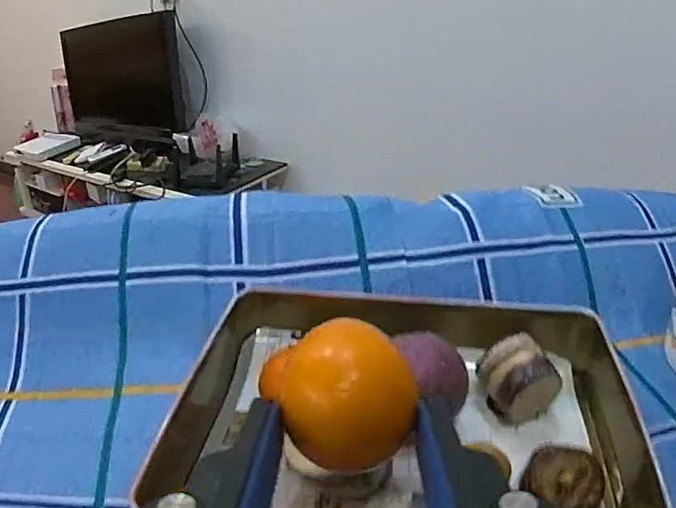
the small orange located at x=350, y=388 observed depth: 4.4 in.
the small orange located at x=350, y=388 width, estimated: 1.3 in.
